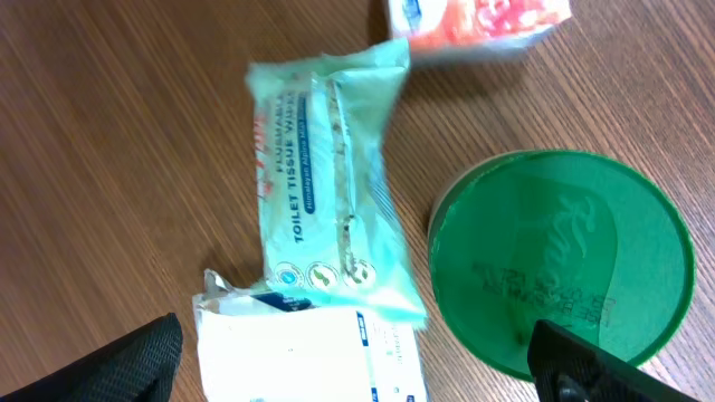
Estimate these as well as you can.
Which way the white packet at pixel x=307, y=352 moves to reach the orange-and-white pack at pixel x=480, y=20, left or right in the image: right.
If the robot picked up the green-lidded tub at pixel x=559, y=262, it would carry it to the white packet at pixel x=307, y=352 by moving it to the left in the frame.
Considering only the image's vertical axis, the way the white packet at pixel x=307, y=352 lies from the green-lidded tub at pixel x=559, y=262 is down.
